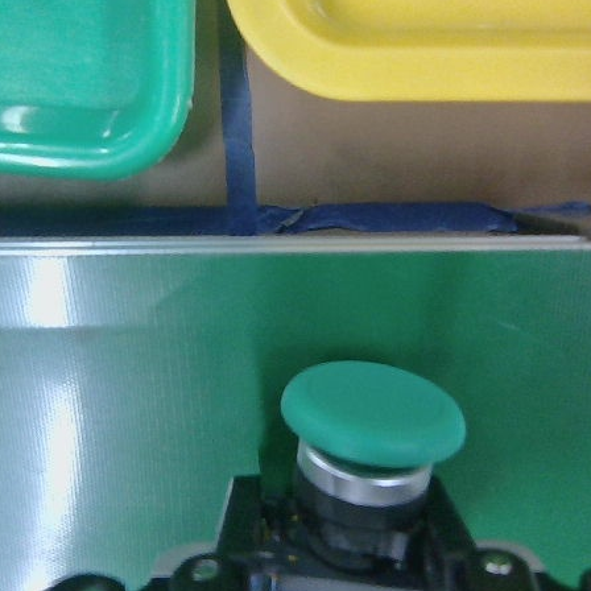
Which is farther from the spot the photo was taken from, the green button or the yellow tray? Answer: The yellow tray
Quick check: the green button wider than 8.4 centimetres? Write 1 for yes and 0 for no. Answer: 0
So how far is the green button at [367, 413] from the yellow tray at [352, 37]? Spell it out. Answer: Eleven centimetres
